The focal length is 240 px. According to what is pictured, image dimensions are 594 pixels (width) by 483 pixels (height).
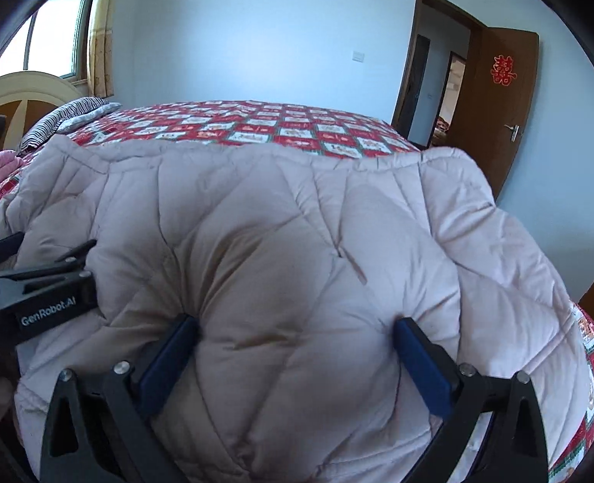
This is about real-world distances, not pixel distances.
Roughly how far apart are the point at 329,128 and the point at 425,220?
1.856ft

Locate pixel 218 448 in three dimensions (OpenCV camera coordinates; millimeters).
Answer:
(-31, 81, 62)

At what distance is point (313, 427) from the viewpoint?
6.8cm

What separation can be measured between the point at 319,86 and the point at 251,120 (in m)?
1.55

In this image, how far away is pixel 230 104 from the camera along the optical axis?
902mm

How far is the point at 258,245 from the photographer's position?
11.4 centimetres

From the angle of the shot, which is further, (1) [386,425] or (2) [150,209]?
(2) [150,209]

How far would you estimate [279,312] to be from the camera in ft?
0.31

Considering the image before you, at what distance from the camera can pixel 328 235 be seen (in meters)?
0.13

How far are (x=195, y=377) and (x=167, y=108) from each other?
3.704 feet

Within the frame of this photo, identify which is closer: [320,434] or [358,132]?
[320,434]

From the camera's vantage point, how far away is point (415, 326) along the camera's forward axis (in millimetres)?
90

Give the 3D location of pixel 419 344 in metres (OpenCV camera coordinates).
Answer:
(0.049, 0.040, 0.078)

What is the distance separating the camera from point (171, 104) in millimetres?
953

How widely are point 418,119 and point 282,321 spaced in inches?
172.80

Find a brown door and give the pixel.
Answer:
[497,104]

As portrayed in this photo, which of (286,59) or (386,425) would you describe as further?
(286,59)

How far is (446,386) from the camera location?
5.3 centimetres

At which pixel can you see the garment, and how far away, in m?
(281, 220), 0.127 m
